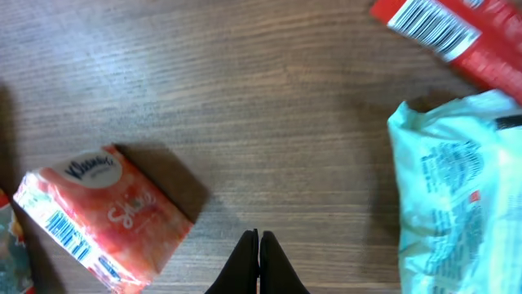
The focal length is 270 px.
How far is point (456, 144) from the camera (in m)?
0.105
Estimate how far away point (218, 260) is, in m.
0.174
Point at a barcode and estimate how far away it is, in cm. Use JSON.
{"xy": [60, 228], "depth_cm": 12.3}
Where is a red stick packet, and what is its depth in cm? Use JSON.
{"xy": [468, 28], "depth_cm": 11.0}
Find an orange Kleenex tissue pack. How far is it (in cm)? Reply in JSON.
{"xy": [103, 211], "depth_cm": 12.9}
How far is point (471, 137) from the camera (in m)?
0.104
